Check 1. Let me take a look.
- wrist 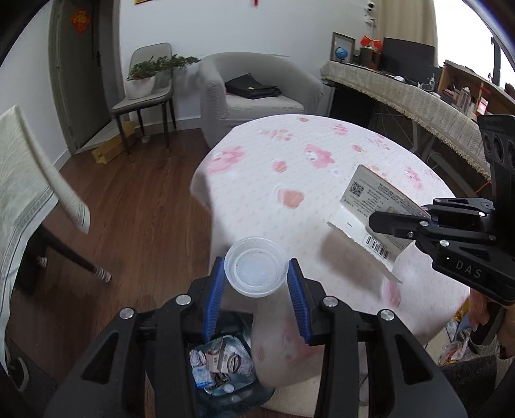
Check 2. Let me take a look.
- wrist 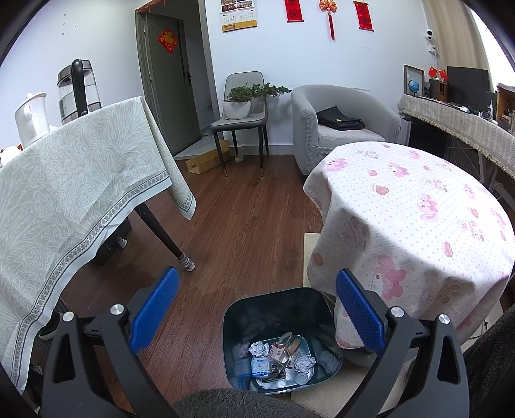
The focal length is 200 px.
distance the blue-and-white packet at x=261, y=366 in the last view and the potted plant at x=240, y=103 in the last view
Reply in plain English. 1.503 m
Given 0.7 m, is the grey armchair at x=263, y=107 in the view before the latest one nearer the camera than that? No.
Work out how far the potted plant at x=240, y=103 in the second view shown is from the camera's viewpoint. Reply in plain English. 1.282 m from the camera.
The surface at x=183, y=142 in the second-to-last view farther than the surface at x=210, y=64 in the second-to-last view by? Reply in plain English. The gap is 0.464 m.
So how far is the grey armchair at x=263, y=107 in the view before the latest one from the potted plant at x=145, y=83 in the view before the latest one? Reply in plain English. Approximately 0.794 m.
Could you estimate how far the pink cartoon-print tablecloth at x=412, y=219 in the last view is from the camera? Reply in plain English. That's 0.205 m.
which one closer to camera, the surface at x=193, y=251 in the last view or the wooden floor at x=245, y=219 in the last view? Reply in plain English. Looks like the surface at x=193, y=251 in the last view.
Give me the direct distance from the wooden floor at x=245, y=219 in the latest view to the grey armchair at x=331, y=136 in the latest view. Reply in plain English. It's about 0.695 m.
